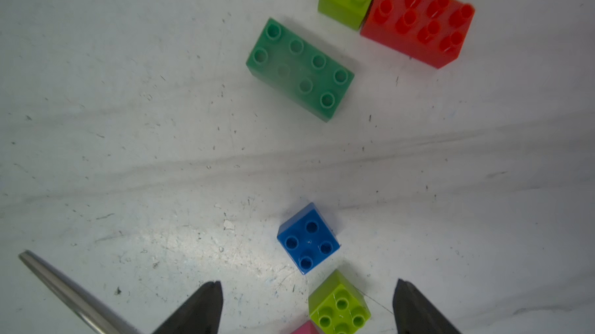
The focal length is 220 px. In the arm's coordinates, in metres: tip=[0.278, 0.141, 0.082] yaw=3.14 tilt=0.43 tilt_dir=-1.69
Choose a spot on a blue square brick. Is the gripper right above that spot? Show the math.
Blue square brick: at (308, 239)
Going straight down, the gripper lands at: (305, 245)
Offset right in the image ≈ 0.003 m
Offset up in the image ≈ 0.003 m
Image right, in the arm's axes = (cos(yaw), sin(yaw)) = (cos(3.14), sin(3.14)) = (-1.000, 0.002)
Image up, in the arm's axes = (-sin(yaw), cos(yaw)) = (-0.002, -1.000)
Move = offset right * image right + offset up * image up = 0.003 * (-1.000, 0.002) + 0.003 * (-0.002, -1.000) = (-0.003, -0.003) m
New position = tip + move = (0.278, 0.141) + (-0.003, -0.003) = (0.275, 0.138) m
Length of the move = sqrt((-0.003)^2 + (-0.003)^2) = 0.004 m
Lined up (within 0.02 m)? 0.004 < 0.02, so yes
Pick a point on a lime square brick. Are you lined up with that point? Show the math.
Lime square brick: at (338, 308)
Going straight down, the gripper lands at: (305, 245)
Offset right in the image ≈ 0.023 m
Offset up in the image ≈ -0.042 m
Image right, in the arm's axes = (cos(yaw), sin(yaw)) = (cos(3.14), sin(3.14)) = (-1.000, 0.002)
Image up, in the arm's axes = (-sin(yaw), cos(yaw)) = (-0.002, -1.000)
Move = offset right * image right + offset up * image up = 0.023 * (-1.000, 0.002) + (-0.042) * (-0.002, -1.000) = (-0.023, 0.042) m
New position = tip + move = (0.278, 0.141) + (-0.023, 0.042) = (0.255, 0.183) m
Length of the move = sqrt((-0.023)^2 + 0.042^2) = 0.048 m
Lined up (within 0.02 m)? 0.048 >= 0.02, so no
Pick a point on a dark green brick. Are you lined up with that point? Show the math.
Dark green brick: at (298, 68)
Going straight down, the gripper lands at: (305, 245)
Offset right in the image ≈ -0.004 m
Offset up in the image ≈ 0.108 m
Image right, in the arm's axes = (cos(yaw), sin(yaw)) = (cos(3.14), sin(3.14)) = (-1.000, 0.002)
Image up, in the arm's axes = (-sin(yaw), cos(yaw)) = (-0.002, -1.000)
Move = offset right * image right + offset up * image up = -0.004 * (-1.000, 0.002) + 0.108 * (-0.002, -1.000) = (0.004, -0.108) m
New position = tip + move = (0.278, 0.141) + (0.004, -0.108) = (0.282, 0.033) m
Length of the move = sqrt(0.004^2 + (-0.108)^2) = 0.108 m
Lined up (within 0.02 m)? 0.108 >= 0.02, so no
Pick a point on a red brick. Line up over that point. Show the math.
Red brick: at (419, 19)
Going straight down, the gripper lands at: (305, 245)
Offset right in the image ≈ 0.073 m
Offset up in the image ≈ 0.138 m
Image right, in the arm's axes = (cos(yaw), sin(yaw)) = (cos(3.14), sin(3.14)) = (-1.000, 0.002)
Image up, in the arm's axes = (-sin(yaw), cos(yaw)) = (-0.002, -1.000)
Move = offset right * image right + offset up * image up = 0.073 * (-1.000, 0.002) + 0.138 * (-0.002, -1.000) = (-0.073, -0.138) m
New position = tip + move = (0.278, 0.141) + (-0.073, -0.138) = (0.205, 0.003) m
Length of the move = sqrt((-0.073)^2 + (-0.138)^2) = 0.156 m
Lined up to begin with (within 0.02 m)? 0.156 >= 0.02, so no
